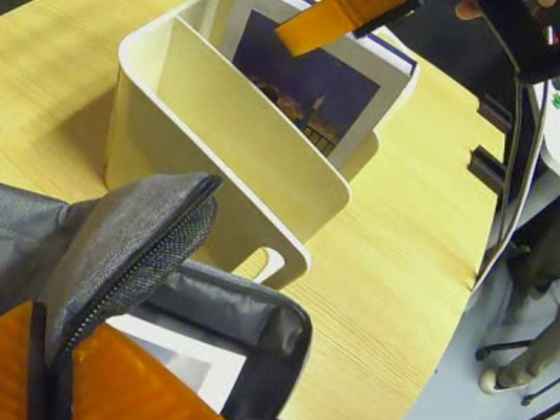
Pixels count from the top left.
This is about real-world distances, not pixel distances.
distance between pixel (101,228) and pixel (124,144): 278 millimetres.
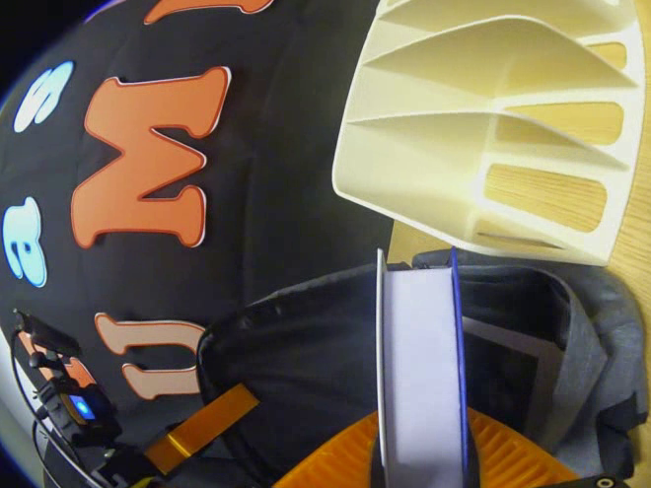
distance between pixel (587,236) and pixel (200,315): 637 millimetres.
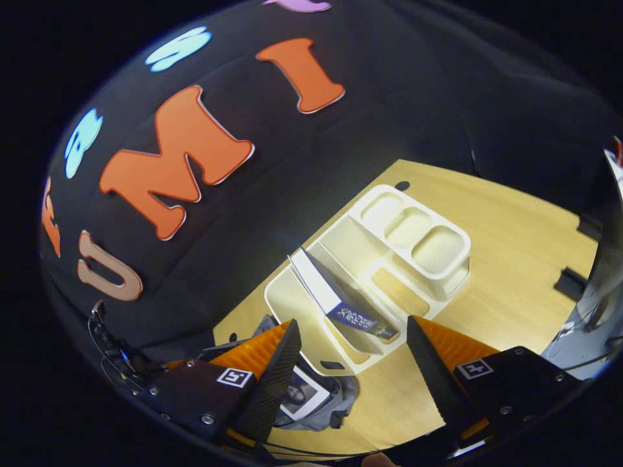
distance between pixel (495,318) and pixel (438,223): 249 millimetres.
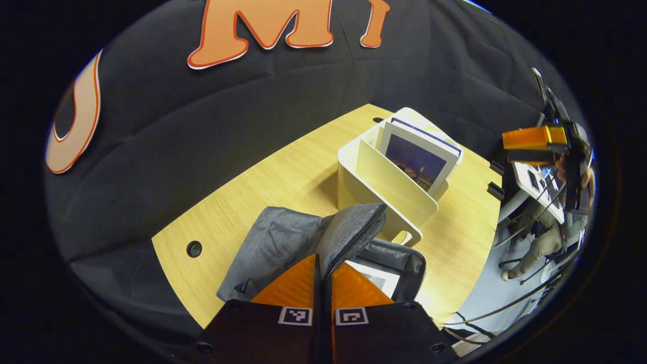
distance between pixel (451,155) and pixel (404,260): 249 millimetres.
